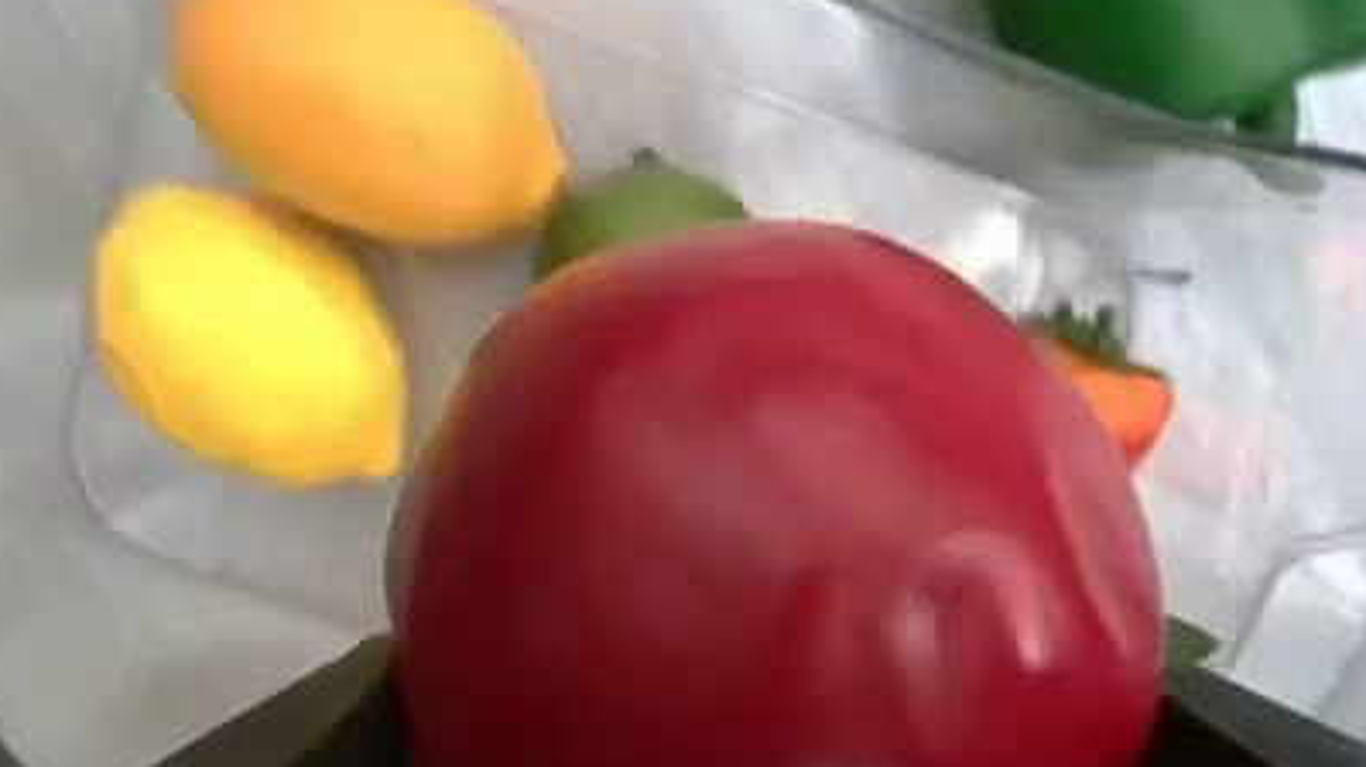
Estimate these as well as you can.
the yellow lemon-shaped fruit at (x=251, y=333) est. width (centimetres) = 6
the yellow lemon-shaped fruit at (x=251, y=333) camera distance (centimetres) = 21
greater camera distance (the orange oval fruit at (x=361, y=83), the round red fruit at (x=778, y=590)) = orange oval fruit
